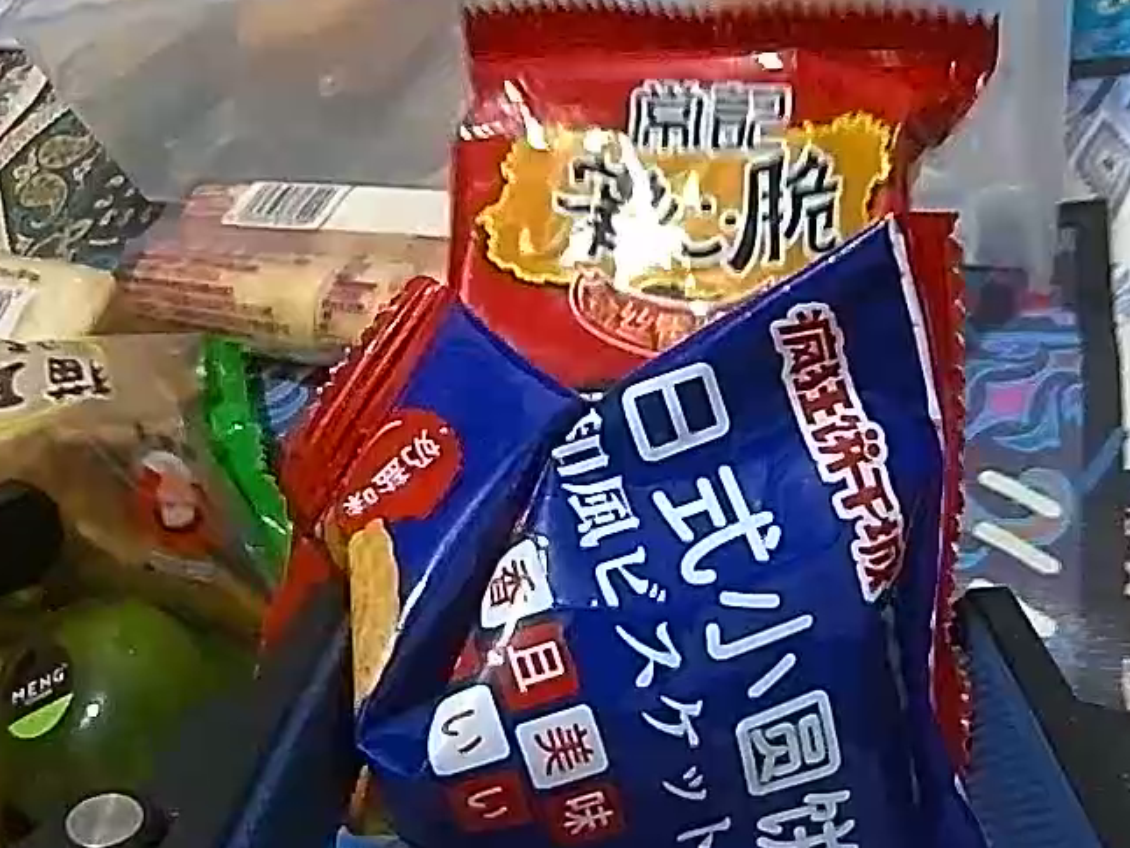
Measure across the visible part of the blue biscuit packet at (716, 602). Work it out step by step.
Actual size ≈ 5.5 cm
Endpoints: (403, 630), (947, 582)
Size in pixels = √((947 - 403)² + (630 - 582)²) = 546 px
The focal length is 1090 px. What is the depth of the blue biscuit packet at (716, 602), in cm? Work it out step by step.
Depth = focal length × actual size / size in pixels = 1090 × 5.5 / 546 = 11.0 cm
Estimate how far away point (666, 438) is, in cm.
10.5
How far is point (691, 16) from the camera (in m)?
0.170
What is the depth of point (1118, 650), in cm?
14.3
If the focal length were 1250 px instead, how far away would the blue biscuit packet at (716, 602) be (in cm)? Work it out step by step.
Depth = focal length × actual size / size in pixels = 1250 × 5.5 / 546 = 12.6 cm
